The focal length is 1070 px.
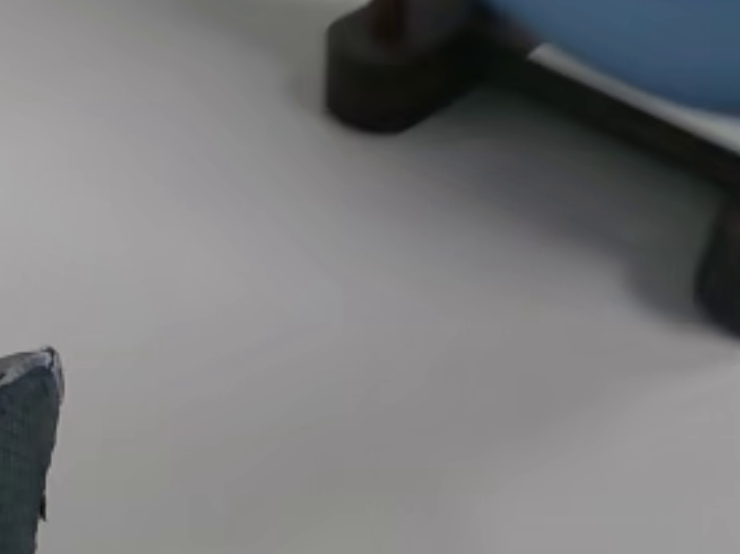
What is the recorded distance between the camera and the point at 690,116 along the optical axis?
249mm

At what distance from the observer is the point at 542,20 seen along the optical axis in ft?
0.723

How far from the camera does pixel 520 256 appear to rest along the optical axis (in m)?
0.211

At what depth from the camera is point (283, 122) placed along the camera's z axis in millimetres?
242

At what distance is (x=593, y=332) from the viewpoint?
19.6 cm

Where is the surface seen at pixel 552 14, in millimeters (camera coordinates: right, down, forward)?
(37, -53, 217)

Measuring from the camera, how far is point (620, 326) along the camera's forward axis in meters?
0.198

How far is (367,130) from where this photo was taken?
9.52 inches

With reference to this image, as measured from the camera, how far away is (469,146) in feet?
0.788

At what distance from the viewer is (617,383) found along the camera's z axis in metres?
0.186
